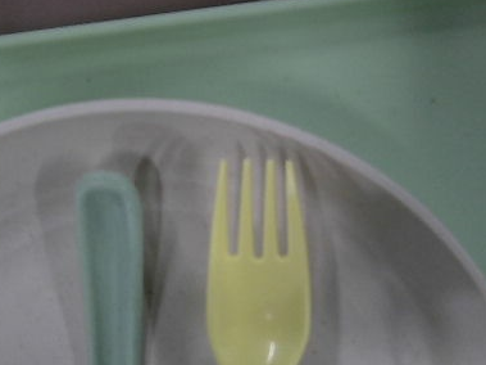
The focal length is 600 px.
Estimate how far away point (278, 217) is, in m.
0.150
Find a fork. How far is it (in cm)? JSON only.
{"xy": [259, 289], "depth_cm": 15.0}
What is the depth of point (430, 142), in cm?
16.4
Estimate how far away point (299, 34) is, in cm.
16.0
